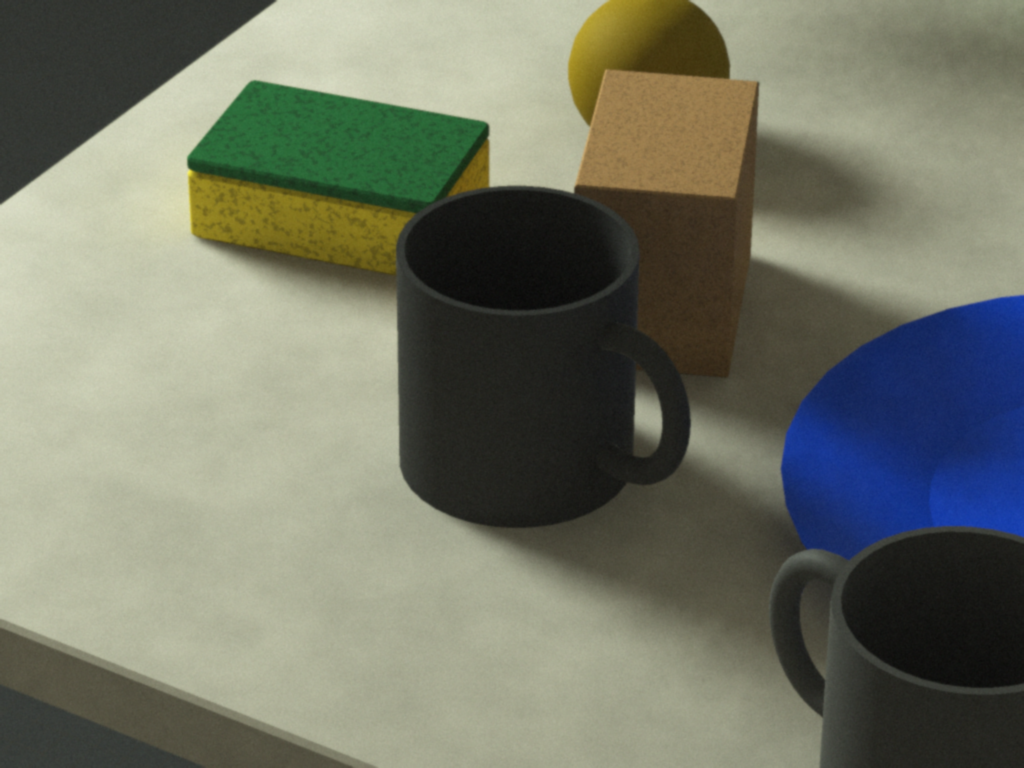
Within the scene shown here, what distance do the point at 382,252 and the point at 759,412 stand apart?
0.170 metres

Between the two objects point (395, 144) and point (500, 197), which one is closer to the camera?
point (500, 197)

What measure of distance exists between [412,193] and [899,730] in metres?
0.395

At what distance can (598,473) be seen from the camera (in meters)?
1.285

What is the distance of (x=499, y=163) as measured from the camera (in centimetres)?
149.2

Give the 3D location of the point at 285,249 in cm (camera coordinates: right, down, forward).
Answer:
(-8.9, -5.3, 142.9)

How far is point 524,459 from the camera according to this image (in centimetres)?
126.7

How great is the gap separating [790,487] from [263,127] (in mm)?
291

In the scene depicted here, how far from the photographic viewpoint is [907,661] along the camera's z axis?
1159 mm

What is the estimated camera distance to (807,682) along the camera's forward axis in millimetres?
1169

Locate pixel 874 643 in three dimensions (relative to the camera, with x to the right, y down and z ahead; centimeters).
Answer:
(11.5, 8.2, 114.7)

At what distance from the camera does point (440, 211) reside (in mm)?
1293

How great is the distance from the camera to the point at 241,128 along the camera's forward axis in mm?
1441

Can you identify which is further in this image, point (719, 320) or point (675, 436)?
point (719, 320)

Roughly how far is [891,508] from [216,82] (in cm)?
41.1

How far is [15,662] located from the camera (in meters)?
1.244

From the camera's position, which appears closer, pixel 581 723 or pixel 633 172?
pixel 581 723

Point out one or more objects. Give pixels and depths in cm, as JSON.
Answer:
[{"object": "sponge", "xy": [327, 173], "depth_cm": 141.2}]
